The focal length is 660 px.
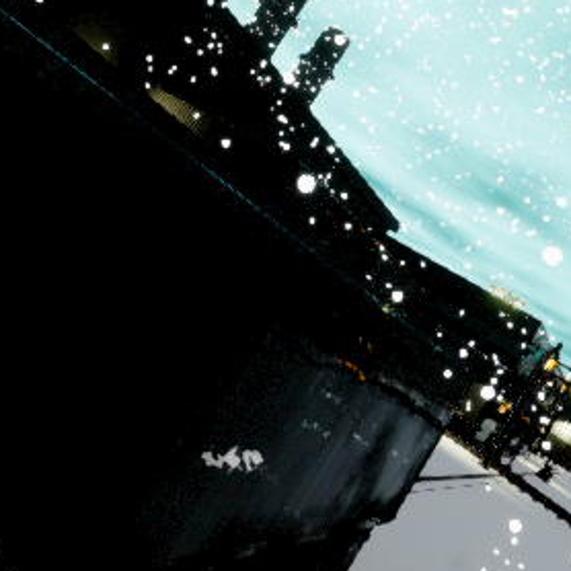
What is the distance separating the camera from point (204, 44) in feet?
83.4

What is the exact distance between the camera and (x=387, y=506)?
10.7 meters

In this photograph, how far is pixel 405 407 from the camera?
886cm

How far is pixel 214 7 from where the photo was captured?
78.3ft

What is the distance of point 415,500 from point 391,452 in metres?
12.7

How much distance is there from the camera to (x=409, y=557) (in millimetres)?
15057

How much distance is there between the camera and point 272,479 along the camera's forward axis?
21.2ft

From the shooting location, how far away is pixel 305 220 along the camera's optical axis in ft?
73.0

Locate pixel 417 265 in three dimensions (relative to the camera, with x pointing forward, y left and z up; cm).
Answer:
(5698, -1178, 194)

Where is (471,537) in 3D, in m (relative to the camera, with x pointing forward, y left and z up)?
(21.01, -5.78, -7.49)

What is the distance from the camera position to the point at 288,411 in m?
5.96

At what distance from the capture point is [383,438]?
8718 mm

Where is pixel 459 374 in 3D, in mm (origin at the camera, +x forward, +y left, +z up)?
(10368, -2748, -1332)
